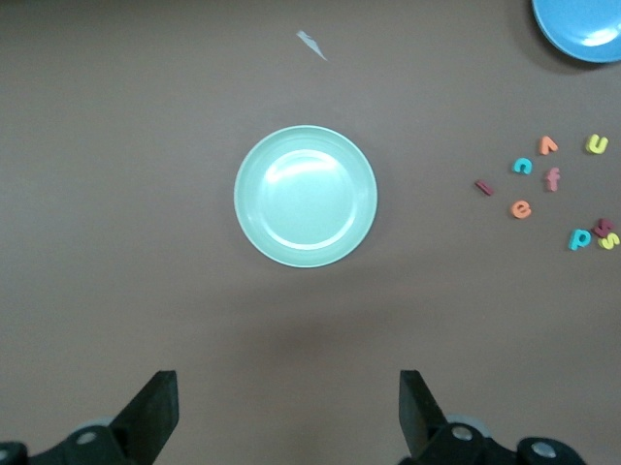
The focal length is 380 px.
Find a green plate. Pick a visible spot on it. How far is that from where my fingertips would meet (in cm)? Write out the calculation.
Where the fingertips would meet: pixel (289, 378), depth ~ 16.4 cm
Green plate: pixel (305, 183), depth ~ 53.8 cm
Ahead = object depth - fingertip depth = 53.8 - 16.4 = 37.4 cm
Right of the fingertips ~ -0.2 cm
Down from the fingertips ~ -13.8 cm
Straight-line distance = sqrt(ahead**2 + right**2 + down**2) = sqrt(37.4**2 + (-0.2)**2 + (-13.8)**2) = 39.9 cm
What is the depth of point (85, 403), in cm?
57.4
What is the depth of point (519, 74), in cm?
53.3
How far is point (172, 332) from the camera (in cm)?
56.4
